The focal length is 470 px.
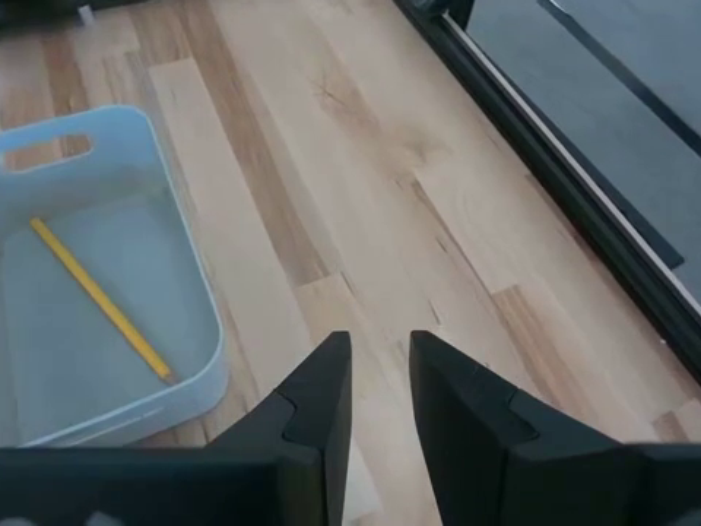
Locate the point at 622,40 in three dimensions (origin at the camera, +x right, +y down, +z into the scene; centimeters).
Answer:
(113.7, -93.1, 200.4)

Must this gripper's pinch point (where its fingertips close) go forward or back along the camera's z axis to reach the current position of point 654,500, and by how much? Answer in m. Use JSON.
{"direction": "back", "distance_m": 0.071}

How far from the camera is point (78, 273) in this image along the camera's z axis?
319mm

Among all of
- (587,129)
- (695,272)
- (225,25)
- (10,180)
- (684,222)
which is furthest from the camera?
(587,129)

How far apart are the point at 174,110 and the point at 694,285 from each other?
1.548m

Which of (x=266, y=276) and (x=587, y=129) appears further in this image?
(x=587, y=129)

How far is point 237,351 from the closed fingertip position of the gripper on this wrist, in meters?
0.219

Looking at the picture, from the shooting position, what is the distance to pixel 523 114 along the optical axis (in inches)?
16.51

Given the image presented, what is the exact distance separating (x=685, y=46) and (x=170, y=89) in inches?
92.59

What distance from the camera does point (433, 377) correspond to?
0.090m

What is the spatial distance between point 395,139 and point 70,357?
0.300 meters

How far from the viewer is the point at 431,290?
0.344 m

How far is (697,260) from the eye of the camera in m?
1.458

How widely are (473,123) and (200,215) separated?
0.832ft

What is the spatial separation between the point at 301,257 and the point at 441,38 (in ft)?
0.928

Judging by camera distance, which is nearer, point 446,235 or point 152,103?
point 446,235

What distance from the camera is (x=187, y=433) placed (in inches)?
11.08

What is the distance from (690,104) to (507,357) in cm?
202.7

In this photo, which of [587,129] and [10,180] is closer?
[10,180]

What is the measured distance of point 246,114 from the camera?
417mm

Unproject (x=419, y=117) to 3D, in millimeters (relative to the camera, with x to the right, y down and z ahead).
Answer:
(62, -131, 430)

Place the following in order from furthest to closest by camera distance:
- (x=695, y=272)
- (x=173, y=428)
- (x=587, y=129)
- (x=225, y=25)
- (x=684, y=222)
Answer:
1. (x=587, y=129)
2. (x=684, y=222)
3. (x=695, y=272)
4. (x=225, y=25)
5. (x=173, y=428)

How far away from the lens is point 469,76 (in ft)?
1.464

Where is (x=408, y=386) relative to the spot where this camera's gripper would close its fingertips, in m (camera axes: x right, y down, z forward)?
(0.030, 0.061, 0.198)

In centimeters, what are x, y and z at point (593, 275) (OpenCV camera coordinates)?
(18.3, 0.9, 36.0)

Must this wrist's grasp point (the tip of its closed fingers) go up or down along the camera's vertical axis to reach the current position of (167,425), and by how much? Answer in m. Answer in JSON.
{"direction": "down", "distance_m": 0.076}

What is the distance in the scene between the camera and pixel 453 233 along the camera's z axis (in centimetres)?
36.9
